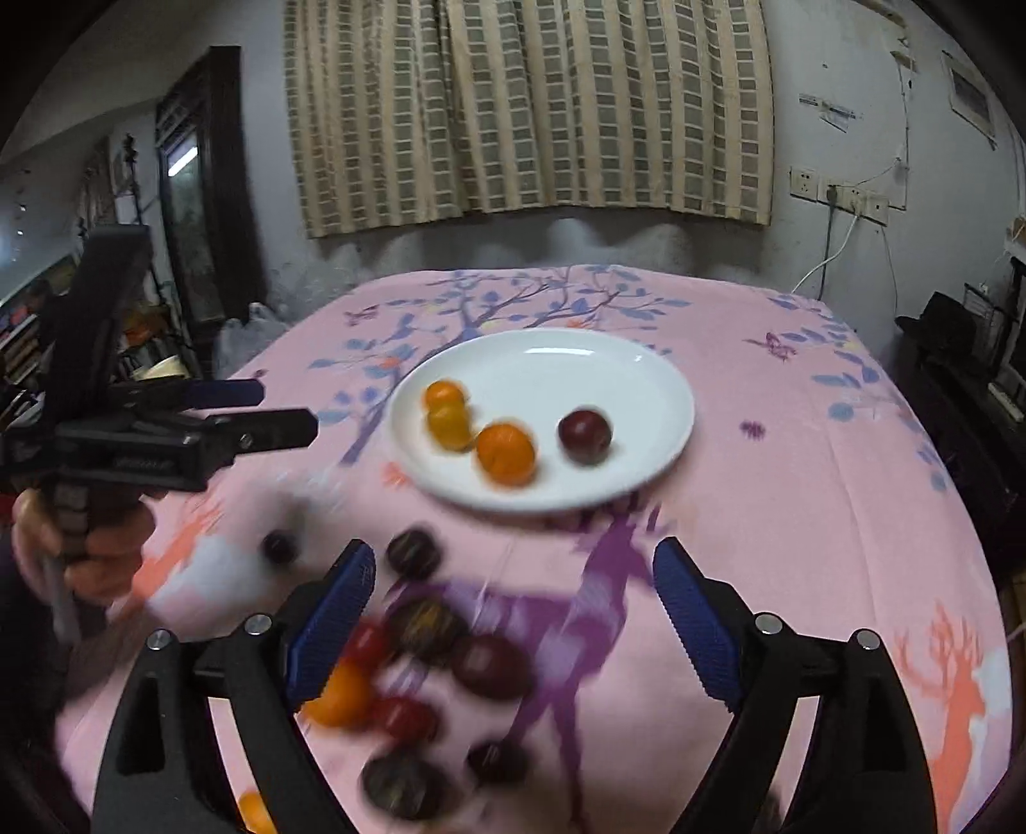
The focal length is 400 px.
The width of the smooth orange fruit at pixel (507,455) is 3.9 cm.
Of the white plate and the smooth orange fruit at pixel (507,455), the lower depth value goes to the smooth orange fruit.
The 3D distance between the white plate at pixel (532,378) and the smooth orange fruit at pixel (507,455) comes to 14.8 cm.
